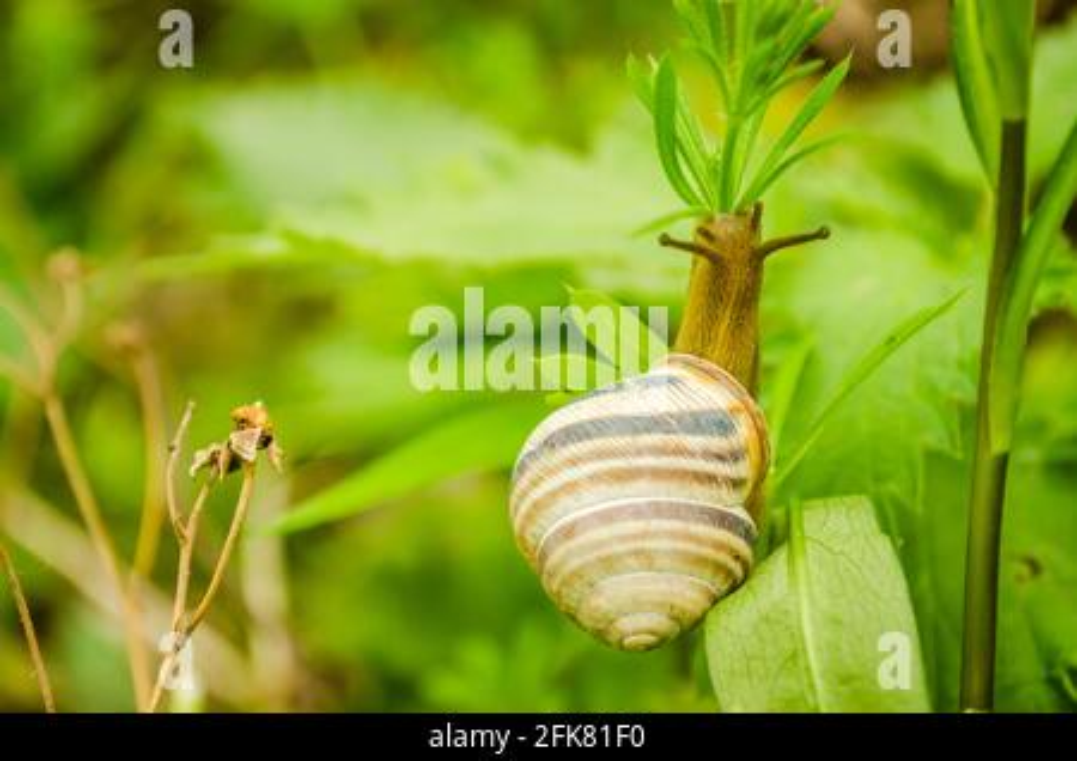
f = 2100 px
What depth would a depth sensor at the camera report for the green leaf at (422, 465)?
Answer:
19.1 centimetres
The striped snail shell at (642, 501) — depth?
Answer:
14.8 centimetres
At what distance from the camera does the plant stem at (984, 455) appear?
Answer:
15.7 centimetres
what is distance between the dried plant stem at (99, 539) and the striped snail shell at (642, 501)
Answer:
5.6 centimetres
